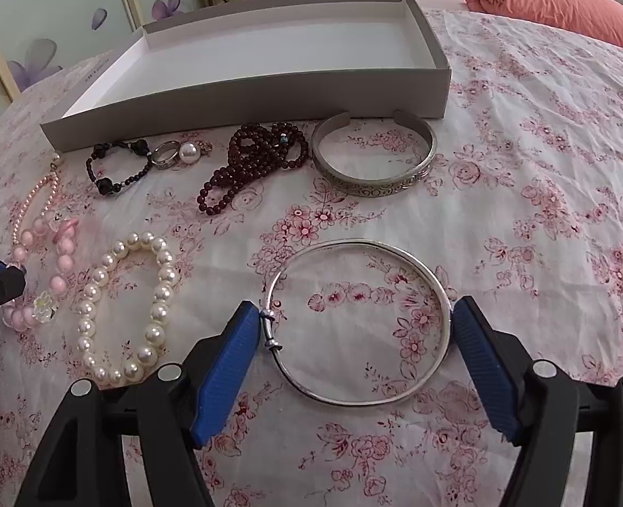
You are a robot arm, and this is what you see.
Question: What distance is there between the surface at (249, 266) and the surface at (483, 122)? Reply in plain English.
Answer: Straight line: 159 mm.

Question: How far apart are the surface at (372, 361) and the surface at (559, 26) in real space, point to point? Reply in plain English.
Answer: Around 1169 mm, point to point.

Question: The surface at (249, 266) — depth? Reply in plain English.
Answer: Roughly 142 mm.

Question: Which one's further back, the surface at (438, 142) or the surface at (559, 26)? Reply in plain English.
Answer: Looks like the surface at (559, 26).

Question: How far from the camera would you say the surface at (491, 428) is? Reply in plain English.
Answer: I'd estimate 92 mm.

